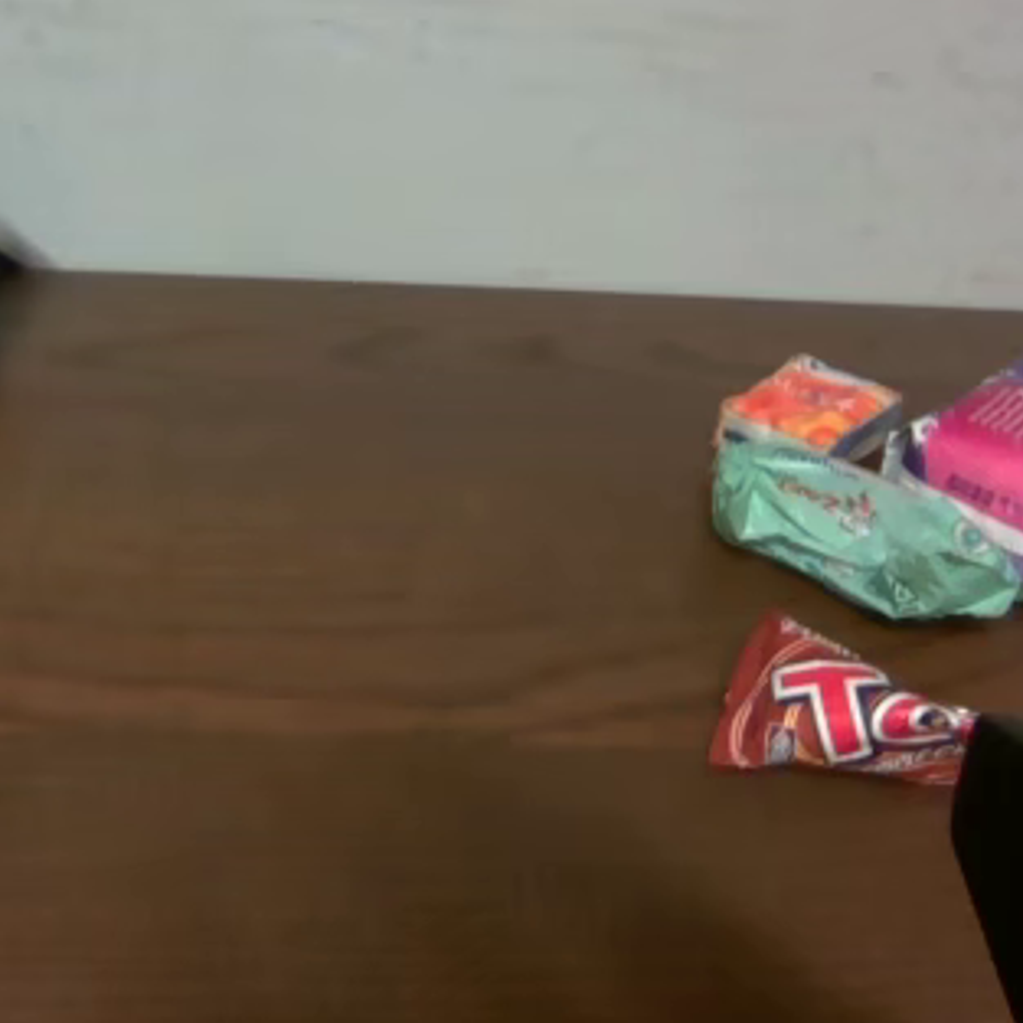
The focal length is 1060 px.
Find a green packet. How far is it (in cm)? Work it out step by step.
Pixel: (880, 537)
Endpoints: (844, 593), (884, 482)
Span in the image = √((884 - 844)² + (593 - 482)²) = 118 px
Real span ≈ 4.4 cm
Depth = focal length · real span / span in the image = 1060 · 4.4 / 118 = 39.5 cm
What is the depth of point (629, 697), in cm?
34.2
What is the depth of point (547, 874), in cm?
28.3
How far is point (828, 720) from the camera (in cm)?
30.6
